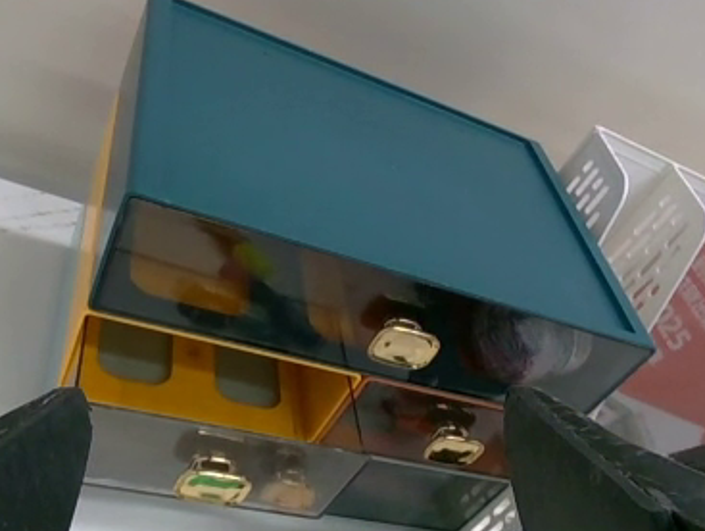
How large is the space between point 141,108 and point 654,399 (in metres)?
0.47

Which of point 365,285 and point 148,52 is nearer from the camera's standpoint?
point 365,285

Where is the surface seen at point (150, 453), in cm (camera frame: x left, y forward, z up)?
(12.6, 45.8, -11.7)

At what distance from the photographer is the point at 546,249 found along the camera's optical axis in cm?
49.5

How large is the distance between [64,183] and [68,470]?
0.61 m

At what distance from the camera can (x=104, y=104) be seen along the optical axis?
0.66 meters

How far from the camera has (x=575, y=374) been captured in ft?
1.52

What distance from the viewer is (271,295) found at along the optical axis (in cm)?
38.9

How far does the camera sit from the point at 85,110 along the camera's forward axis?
25.88 inches

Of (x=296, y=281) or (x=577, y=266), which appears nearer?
(x=296, y=281)

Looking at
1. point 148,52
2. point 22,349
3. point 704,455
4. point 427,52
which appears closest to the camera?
point 704,455

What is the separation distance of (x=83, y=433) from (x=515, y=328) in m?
0.32

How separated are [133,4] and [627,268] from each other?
45.7cm

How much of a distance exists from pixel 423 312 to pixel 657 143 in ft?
1.43

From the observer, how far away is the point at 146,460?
1.521 ft

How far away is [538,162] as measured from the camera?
59.8cm

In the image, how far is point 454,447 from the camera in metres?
0.48

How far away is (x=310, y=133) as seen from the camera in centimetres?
45.9

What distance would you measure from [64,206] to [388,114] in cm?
31.1

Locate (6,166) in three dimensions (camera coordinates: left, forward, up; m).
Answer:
(0.317, 0.680, 0.090)

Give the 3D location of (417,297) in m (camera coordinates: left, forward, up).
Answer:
(-0.035, 0.404, -0.017)

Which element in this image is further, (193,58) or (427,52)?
(427,52)

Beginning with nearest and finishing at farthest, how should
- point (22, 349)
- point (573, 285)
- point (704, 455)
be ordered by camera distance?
point (704, 455)
point (573, 285)
point (22, 349)
